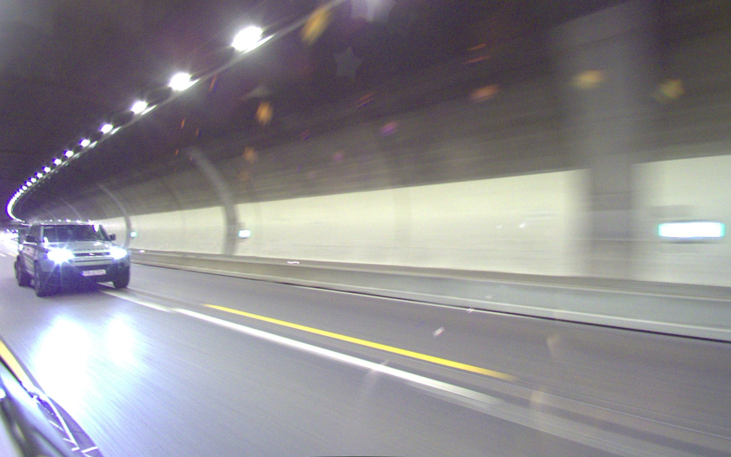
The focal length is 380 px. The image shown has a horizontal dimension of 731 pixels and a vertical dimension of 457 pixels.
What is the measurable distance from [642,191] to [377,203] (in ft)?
28.8

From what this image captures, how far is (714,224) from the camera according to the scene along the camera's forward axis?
895cm

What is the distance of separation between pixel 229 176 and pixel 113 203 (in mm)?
23249

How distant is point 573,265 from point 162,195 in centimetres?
2815

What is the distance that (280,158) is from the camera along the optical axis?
18109mm

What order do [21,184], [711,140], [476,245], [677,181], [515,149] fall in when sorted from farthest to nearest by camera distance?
[21,184]
[476,245]
[515,149]
[677,181]
[711,140]

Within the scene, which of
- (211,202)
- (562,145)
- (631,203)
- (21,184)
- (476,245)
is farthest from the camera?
(21,184)

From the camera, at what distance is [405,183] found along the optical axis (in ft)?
47.6

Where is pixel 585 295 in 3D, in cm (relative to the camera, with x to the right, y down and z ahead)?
(353, 104, 594)

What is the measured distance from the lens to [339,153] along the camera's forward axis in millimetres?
15745

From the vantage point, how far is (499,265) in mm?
12046

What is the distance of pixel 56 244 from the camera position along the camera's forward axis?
35.4 ft

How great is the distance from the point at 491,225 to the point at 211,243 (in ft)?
61.3

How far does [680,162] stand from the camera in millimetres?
9201

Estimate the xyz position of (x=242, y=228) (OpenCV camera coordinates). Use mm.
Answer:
(-6956, 72, 22572)

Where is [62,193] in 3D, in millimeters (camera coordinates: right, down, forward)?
(-36396, -4039, 46509)

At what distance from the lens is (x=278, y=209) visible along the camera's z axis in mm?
20099

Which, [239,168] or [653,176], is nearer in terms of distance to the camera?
[653,176]

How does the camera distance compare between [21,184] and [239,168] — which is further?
[21,184]

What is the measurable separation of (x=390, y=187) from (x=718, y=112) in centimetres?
945

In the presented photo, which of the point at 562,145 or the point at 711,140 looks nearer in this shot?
the point at 711,140

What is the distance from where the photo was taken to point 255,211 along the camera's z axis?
2148 centimetres

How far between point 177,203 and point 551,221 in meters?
25.4
